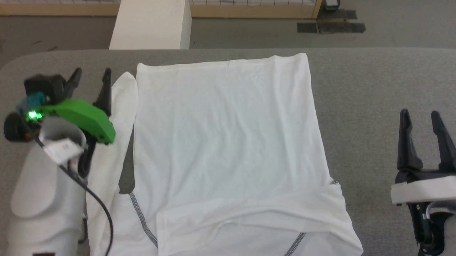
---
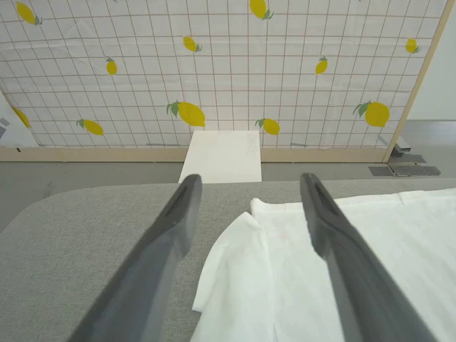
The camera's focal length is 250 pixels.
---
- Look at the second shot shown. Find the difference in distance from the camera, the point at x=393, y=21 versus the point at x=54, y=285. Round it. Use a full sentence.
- Measured from the camera, the point at x=393, y=21 sits behind the point at x=54, y=285 by 34 cm.
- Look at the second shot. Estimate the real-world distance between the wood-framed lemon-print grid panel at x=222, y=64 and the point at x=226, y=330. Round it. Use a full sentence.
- Measured in 3D, the distance from the wood-framed lemon-print grid panel at x=222, y=64 to the point at x=226, y=330 is 66 cm.
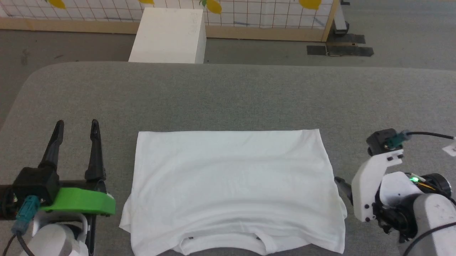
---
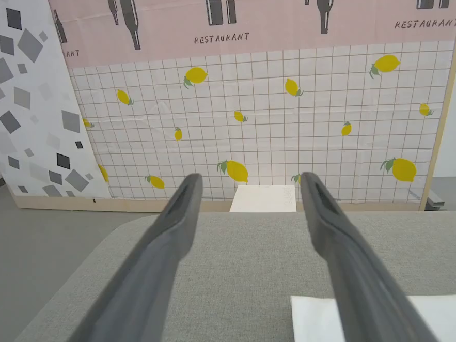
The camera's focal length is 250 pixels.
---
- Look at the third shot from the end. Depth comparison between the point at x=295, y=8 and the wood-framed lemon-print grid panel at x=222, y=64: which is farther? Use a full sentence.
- Out of the point at x=295, y=8 and the wood-framed lemon-print grid panel at x=222, y=64, the one further from the camera is the wood-framed lemon-print grid panel at x=222, y=64.
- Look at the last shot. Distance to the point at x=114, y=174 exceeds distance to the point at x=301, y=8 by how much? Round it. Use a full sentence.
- The depth offset of the point at x=114, y=174 relative to the point at x=301, y=8 is 39 cm.
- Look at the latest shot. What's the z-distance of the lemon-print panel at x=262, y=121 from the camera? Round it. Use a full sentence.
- The range from the camera to the lemon-print panel at x=262, y=121 is 88 cm.
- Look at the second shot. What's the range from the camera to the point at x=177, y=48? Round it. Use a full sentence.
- The z-distance from the camera to the point at x=177, y=48 is 69 cm.
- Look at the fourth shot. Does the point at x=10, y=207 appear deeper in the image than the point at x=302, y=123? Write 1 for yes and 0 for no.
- 1
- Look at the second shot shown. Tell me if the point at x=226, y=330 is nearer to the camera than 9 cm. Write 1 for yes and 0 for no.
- 0
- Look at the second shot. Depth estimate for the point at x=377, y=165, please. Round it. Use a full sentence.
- The camera sees the point at x=377, y=165 at a depth of 90 cm.
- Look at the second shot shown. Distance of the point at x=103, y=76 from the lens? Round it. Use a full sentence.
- The point at x=103, y=76 is at a depth of 75 cm.
